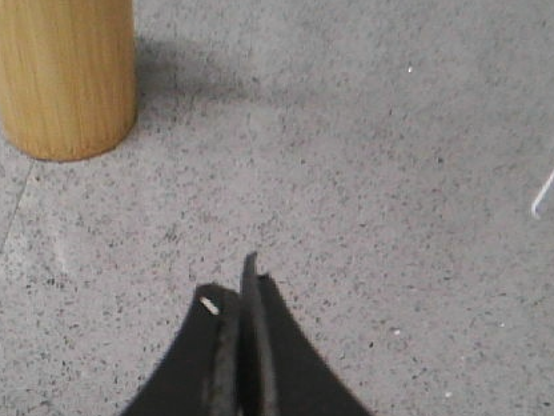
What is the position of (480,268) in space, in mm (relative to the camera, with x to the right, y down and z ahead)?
(106, 31, 361)

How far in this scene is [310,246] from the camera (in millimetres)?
355

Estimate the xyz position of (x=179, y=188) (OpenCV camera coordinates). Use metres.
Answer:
(-0.055, -0.011, 0.367)

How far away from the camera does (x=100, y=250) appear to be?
0.337 m

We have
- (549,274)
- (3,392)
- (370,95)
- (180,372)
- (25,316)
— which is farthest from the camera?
(370,95)

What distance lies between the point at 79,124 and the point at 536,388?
0.260 meters

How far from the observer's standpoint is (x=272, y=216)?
14.31 inches

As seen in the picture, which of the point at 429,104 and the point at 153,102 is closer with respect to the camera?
the point at 153,102

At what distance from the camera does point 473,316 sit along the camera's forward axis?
34.3 cm

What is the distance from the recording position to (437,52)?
1.532ft

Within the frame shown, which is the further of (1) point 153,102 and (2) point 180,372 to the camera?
(1) point 153,102

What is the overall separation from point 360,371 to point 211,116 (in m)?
0.176

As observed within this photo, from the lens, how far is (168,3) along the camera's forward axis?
46.6cm

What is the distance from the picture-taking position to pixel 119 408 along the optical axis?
0.292 meters

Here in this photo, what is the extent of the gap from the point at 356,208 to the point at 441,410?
0.113m

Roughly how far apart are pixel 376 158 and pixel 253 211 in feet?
0.284

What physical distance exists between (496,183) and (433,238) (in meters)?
0.061

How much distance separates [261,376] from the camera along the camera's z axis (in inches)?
3.33

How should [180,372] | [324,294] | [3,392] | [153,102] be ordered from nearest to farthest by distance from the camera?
1. [180,372]
2. [3,392]
3. [324,294]
4. [153,102]

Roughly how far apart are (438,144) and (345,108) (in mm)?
61

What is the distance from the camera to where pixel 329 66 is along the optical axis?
445mm

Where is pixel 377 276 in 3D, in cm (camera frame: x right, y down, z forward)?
(5.2, 3.5, 35.0)

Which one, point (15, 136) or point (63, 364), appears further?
point (15, 136)
